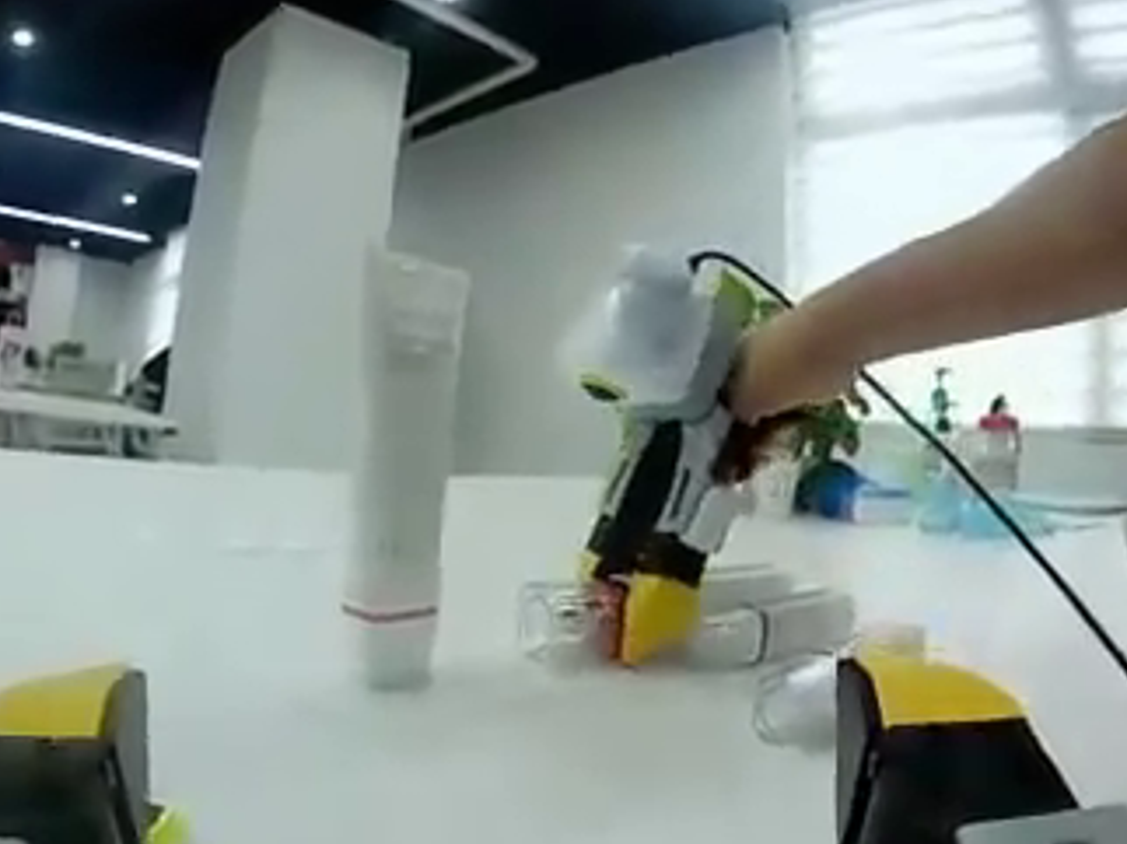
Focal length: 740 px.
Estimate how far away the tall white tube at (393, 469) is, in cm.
31.7
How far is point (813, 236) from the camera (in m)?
2.56
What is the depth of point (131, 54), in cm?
366.4
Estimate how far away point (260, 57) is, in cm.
312.1
